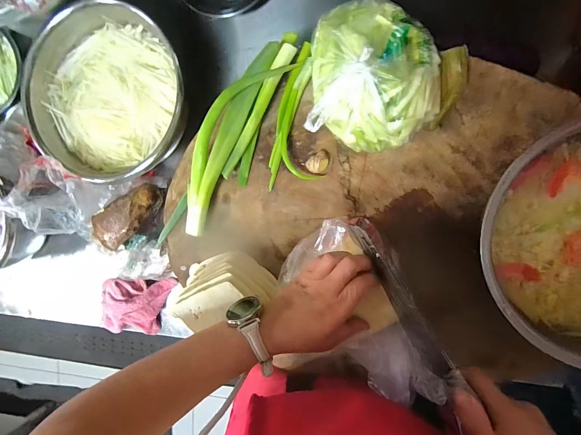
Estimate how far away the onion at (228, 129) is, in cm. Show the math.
Opposite edges: (294, 34), (185, 232)
Real span ≈ 29.8 cm
Span in pixels = √((294 − 185)² + (232 − 34)²) = 226 px
Focal length ≈ 280 px
Distance from the camera = focal length × real span / span in pixels = 280 × 29.8 / 226 = 36.9 cm
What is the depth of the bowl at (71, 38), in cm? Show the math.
Opposite edges: (100, 0), (100, 183)
Real span ≈ 30.1 cm
Span in pixels = 183 − 0 = 183 px
Distance from the camera = focal length × real span / span in pixels = 280 × 30.1 / 183 = 46.1 cm
